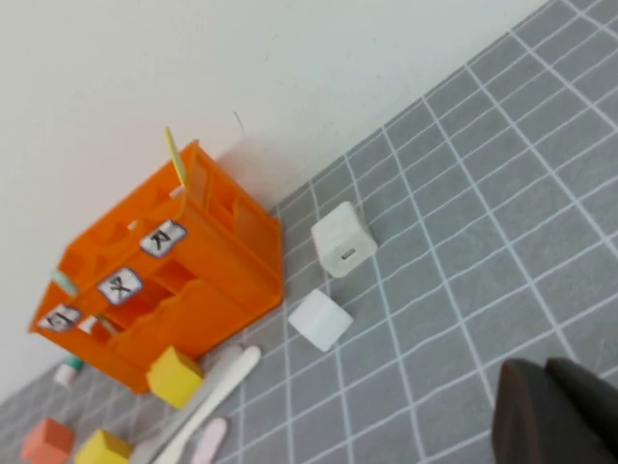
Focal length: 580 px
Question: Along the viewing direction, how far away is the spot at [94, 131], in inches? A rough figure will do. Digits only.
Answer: 24

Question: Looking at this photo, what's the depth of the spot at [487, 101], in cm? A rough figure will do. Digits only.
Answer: 57

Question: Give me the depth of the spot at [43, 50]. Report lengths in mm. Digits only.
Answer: 555

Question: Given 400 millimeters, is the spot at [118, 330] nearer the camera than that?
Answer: No.

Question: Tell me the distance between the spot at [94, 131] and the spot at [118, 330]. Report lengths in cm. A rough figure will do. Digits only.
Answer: 21

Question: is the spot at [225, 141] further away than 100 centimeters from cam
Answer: No.

